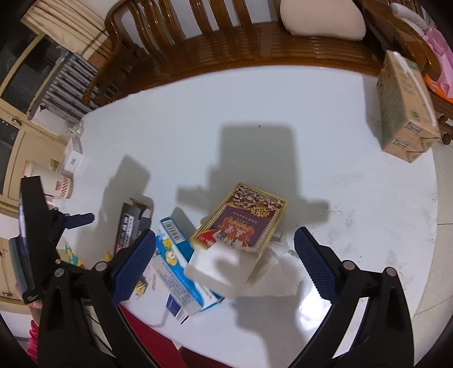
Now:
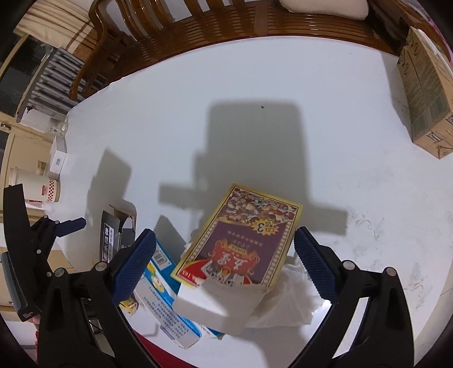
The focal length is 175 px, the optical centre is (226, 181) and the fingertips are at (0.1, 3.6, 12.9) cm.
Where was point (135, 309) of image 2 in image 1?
[143, 290]
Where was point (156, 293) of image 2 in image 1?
[168, 267]
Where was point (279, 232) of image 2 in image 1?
[269, 215]
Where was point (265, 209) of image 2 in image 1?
[261, 200]
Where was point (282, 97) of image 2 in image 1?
[279, 120]
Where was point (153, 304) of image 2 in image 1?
[165, 276]
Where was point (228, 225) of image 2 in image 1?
[234, 208]
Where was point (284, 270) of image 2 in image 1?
[272, 245]
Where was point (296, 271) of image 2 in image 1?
[282, 247]
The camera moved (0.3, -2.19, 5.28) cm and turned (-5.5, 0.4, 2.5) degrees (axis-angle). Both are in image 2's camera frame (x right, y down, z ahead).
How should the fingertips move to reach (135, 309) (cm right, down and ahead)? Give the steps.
Match in image 1: (143, 290)
Lens distortion: too large to triangulate
Depth by eye ≈ 16.6 cm
Right of the camera ≈ -12.5 cm
Down from the camera ≈ 17.6 cm
Offset = (right, down, depth) − fingertips = (-12.5, 17.6, 16.6) − (0.1, 3.6, 12.9) = (-12.6, 14.0, 3.7) cm
Would the fingertips close on that exact spot? no
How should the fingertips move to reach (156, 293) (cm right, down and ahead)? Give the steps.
Match in image 1: (168, 267)
Lens distortion: too large to triangulate
Depth by eye ≈ 13.3 cm
Right of the camera ≈ -6.8 cm
Down from the camera ≈ 10.8 cm
Offset = (right, down, depth) − fingertips = (-6.8, 10.8, 13.3) − (0.1, 3.6, 12.9) = (-6.9, 7.2, 0.4) cm
Would the fingertips close on that exact spot? no
